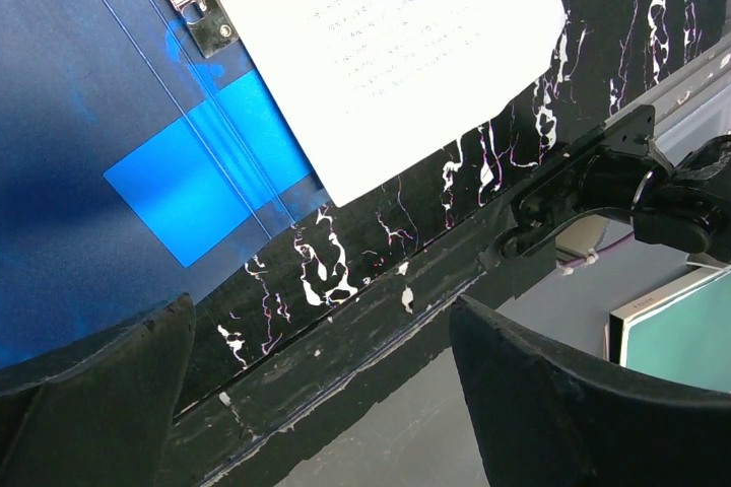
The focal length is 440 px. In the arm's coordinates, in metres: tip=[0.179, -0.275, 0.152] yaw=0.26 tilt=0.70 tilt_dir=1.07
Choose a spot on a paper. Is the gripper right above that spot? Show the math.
Paper: at (390, 73)
Going straight down, the gripper lands at: (207, 201)
Gap right in the image ≈ 0.122 m
Gap up in the image ≈ 0.070 m
Image right, in the arm's axes = (cos(yaw), sin(yaw)) = (cos(0.26), sin(0.26)) = (0.966, 0.257)
Image up, in the arm's axes = (-sin(yaw), cos(yaw)) = (-0.257, 0.966)
Move = gap right × image right + gap up × image up = 0.122 × (0.966, 0.257) + 0.070 × (-0.257, 0.966) = (0.100, 0.099) m
New position = tip + move = (0.179, -0.275) + (0.100, 0.099) = (0.279, -0.176) m
Distance to move = √(0.100² + 0.099²) = 0.141 m
Lined up (within 0.02 m)? 0.141 ≥ 0.02, so no
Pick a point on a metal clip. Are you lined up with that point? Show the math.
Metal clip: at (213, 32)
Going straight down, the gripper lands at: (207, 201)
Gap right in the image ≈ 0.011 m
Gap up in the image ≈ 0.090 m
Image right, in the arm's axes = (cos(yaw), sin(yaw)) = (cos(0.26), sin(0.26)) = (0.966, 0.257)
Image up, in the arm's axes = (-sin(yaw), cos(yaw)) = (-0.257, 0.966)
Move = gap right × image right + gap up × image up = 0.011 × (0.966, 0.257) + 0.090 × (-0.257, 0.966) = (-0.013, 0.090) m
New position = tip + move = (0.179, -0.275) + (-0.013, 0.090) = (0.166, -0.185) m
Distance to move = √((-0.013)² + 0.090²) = 0.091 m
Lined up (within 0.02 m)? 0.091 ≥ 0.02, so no
